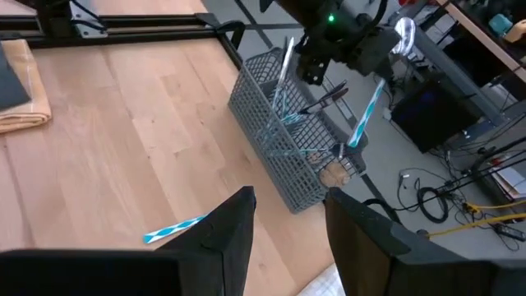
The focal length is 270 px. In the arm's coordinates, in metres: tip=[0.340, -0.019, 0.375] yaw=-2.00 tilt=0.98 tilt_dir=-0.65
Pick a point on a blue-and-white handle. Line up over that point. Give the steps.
Blue-and-white handle: at (150, 238)
Where the gripper would land: (193, 290)
Offset right in the picture ≈ -0.080 m
Offset up in the picture ≈ 0.072 m
Picture right, in the arm's axes = (cos(yaw), sin(yaw)) = (cos(-2.00), sin(-2.00)) = (-0.416, -0.909)
Picture up, in the arm's axes = (-sin(yaw), cos(yaw)) = (0.909, -0.416)
Move = offset right * picture right + offset up * picture up = -0.080 * (-0.416, -0.909) + 0.072 * (0.909, -0.416) = (0.099, 0.043) m
Goal = tip + move = (0.340, -0.019) + (0.099, 0.043) = (0.439, 0.024) m
Length of the move = sqrt(0.099^2 + 0.043^2) = 0.108 m
Lined up before the move (within 0.02 m)? 0.108 >= 0.02, so no
